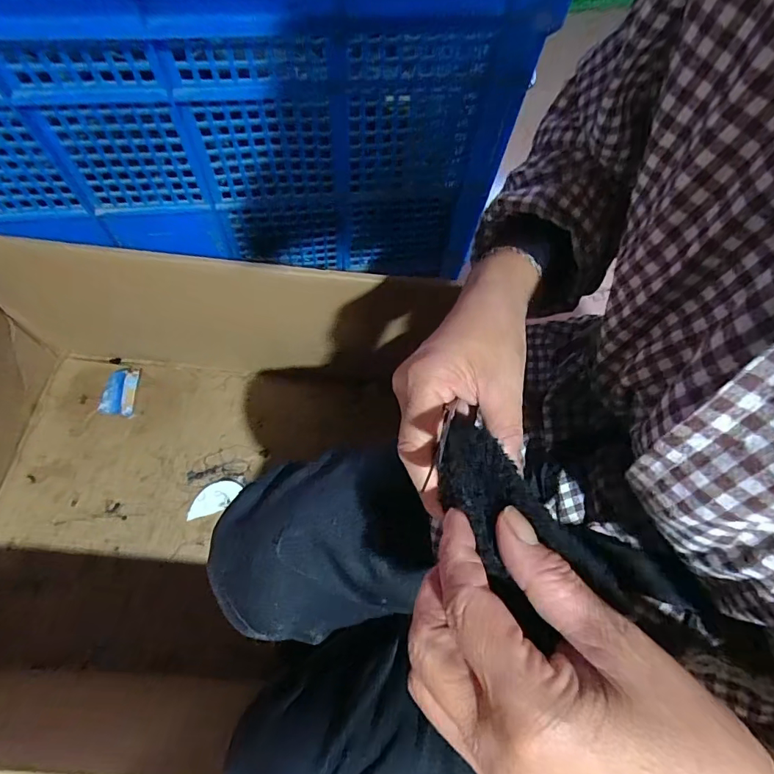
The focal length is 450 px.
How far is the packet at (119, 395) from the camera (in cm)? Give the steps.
Endpoints: (124, 367), (114, 415)
Real span ≈ 8.2 cm
Span in the image = √((124 - 114)² + (415 - 367)²) = 49 px
Distance from the camera = focal length × real span / span in the image = 450 × 8.2 / 49 = 75.3 cm
